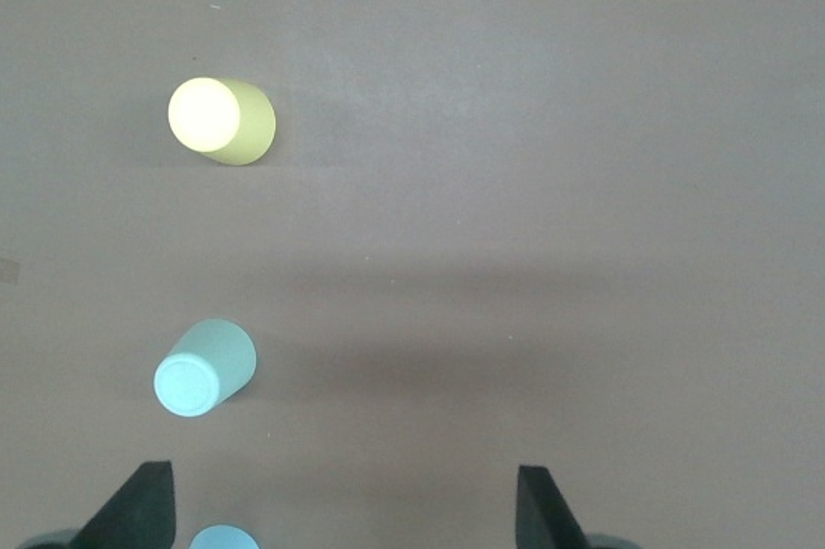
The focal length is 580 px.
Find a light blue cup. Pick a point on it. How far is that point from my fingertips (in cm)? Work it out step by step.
Where the fingertips would meet: at (352, 479), depth ≈ 16.4 cm
Light blue cup: at (211, 363), depth ≈ 48.7 cm
Ahead = object depth − fingertip depth = 48.7 − 16.4 = 32.3 cm
Right of the fingertips ≈ -13.9 cm
Down from the fingertips ≈ 2.1 cm
Total distance = √(ahead² + right² + down²) = √(32.3² + (-13.9)² + 2.1²) = 35.2 cm
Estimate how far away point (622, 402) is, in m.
0.556
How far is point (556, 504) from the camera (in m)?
0.127
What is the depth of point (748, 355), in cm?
54.4
